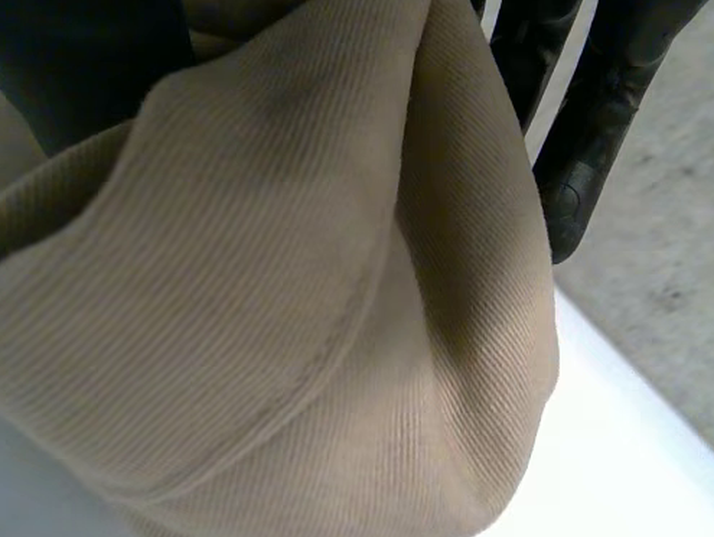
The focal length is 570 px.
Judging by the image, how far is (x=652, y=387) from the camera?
54.5cm

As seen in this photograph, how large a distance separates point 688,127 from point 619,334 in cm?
20.9

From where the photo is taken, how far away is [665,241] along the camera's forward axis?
53.8 centimetres

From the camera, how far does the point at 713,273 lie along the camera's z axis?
1.699 feet

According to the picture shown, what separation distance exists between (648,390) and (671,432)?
0.064m

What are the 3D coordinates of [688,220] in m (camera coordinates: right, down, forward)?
(0.315, -0.046, 0.527)

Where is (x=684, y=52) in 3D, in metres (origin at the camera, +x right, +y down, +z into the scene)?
(0.314, -0.207, 0.525)

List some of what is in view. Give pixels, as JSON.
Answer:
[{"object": "tan cloth", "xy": [316, 337]}]

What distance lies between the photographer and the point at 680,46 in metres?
0.526

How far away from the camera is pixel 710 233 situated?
20.41 inches

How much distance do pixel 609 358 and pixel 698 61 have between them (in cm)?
29.4

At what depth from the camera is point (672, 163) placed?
53.2cm

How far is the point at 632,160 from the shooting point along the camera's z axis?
1.806 feet

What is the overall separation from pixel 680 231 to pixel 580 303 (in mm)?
116

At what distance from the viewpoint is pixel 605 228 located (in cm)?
56.4
